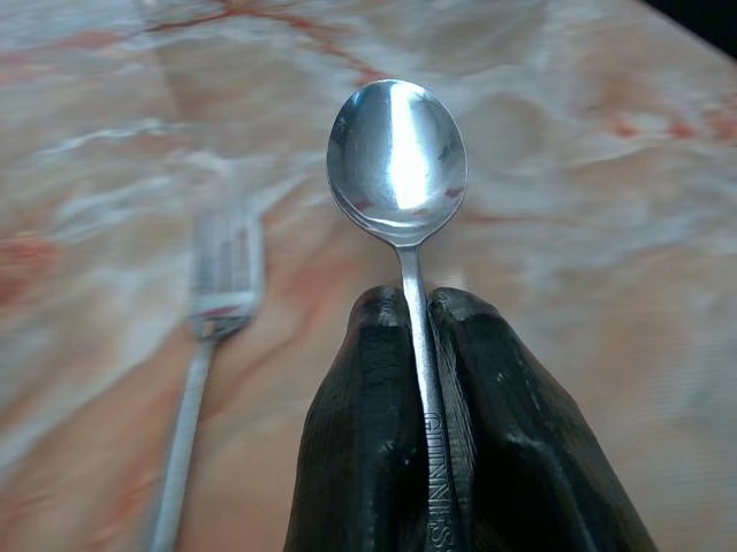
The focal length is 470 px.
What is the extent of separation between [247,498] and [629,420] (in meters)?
0.093

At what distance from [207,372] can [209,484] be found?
32 millimetres

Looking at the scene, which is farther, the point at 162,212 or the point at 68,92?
the point at 68,92

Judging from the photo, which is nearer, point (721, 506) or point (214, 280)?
point (721, 506)

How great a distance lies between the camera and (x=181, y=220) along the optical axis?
0.186 meters

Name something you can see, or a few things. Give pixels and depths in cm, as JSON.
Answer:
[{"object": "fork", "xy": [213, 311], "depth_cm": 14.8}, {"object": "spoon", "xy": [396, 151], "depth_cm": 13.8}]

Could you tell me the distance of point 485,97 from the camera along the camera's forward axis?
0.236 meters

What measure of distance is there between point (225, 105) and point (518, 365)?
9.43 inches

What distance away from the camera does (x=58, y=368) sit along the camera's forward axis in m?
0.139

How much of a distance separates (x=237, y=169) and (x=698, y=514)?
0.642 feet

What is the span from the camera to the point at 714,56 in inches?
9.69

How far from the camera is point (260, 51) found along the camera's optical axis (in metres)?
0.311

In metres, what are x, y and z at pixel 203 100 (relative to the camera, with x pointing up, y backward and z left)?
(0.098, -0.265, 0.094)

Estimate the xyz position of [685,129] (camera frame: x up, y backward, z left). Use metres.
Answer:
(0.062, -0.199, -0.138)

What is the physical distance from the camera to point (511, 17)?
0.312 meters

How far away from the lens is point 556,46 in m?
0.272

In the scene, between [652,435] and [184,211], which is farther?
[184,211]

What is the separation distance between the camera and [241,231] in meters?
0.175
